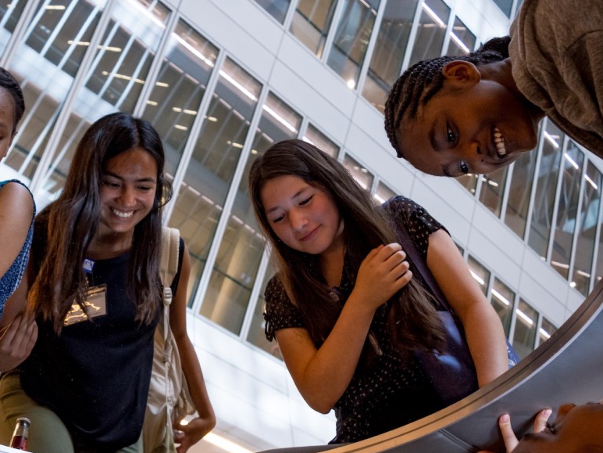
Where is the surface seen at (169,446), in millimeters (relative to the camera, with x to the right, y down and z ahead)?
(-322, 534, 2001)

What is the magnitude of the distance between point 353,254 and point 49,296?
0.66m

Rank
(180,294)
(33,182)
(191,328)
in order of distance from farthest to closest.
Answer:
(33,182)
(191,328)
(180,294)

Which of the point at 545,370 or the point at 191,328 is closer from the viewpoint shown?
the point at 545,370

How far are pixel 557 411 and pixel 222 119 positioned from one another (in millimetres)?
3610

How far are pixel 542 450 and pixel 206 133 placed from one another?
3.95 m

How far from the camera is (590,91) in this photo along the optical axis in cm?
103

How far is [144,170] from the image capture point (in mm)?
1937

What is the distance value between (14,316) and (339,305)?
71 cm

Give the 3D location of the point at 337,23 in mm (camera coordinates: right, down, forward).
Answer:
(164, -950, 3956)

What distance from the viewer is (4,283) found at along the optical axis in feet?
4.83

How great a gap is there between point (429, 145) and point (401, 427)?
0.52m

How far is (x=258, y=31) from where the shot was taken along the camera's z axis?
486 centimetres

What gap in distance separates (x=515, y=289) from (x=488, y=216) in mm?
314

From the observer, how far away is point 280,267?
176 cm

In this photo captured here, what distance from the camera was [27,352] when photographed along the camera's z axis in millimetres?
1787

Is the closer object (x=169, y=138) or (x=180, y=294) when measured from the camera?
(x=180, y=294)

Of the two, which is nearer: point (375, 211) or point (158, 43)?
point (375, 211)

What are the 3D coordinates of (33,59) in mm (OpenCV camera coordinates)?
(-1517, -949, 4673)

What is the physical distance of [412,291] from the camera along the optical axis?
160 cm

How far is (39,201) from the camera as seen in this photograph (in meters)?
3.43

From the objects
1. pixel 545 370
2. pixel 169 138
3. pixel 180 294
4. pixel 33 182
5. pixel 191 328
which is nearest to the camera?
pixel 545 370

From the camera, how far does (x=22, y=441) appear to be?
1.65 meters
